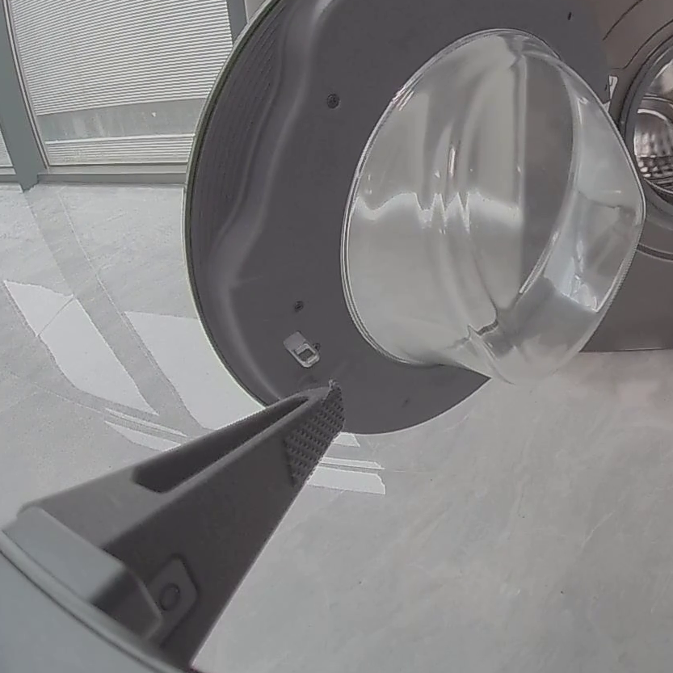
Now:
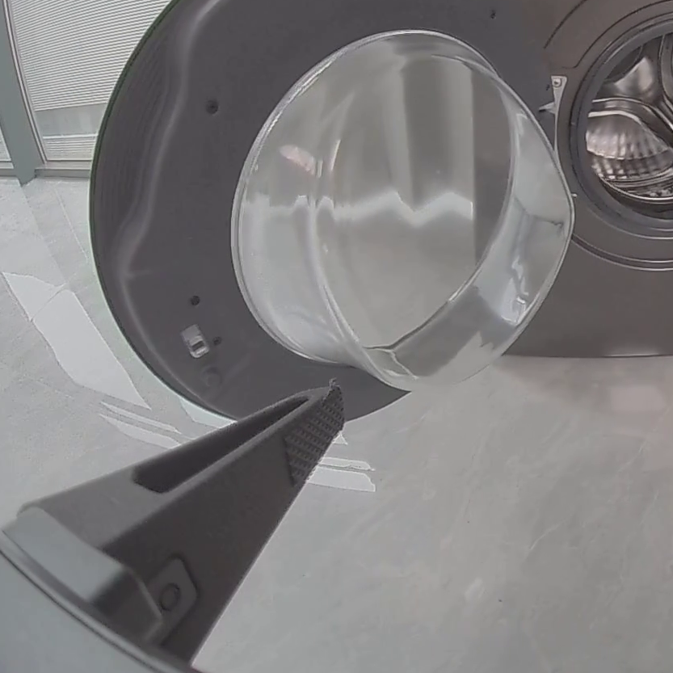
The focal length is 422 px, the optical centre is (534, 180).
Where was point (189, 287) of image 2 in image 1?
[294, 292]
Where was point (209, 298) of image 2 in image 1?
[312, 303]
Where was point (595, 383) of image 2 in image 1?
[632, 375]
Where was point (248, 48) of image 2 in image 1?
[369, 41]
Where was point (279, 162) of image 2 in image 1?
[390, 159]
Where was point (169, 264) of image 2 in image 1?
[275, 269]
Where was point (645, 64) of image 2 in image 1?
[672, 64]
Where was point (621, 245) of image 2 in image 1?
[662, 239]
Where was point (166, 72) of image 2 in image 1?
[283, 62]
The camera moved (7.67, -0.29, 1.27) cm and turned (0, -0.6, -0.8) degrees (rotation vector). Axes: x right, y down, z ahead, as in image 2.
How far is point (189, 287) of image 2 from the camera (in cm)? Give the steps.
Match in image 1: (294, 292)
Lens distortion: too large to triangulate
Depth ≈ 21.8 cm
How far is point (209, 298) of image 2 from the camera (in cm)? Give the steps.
Match in image 1: (312, 303)
Lens distortion: too large to triangulate
Depth ≈ 23.1 cm
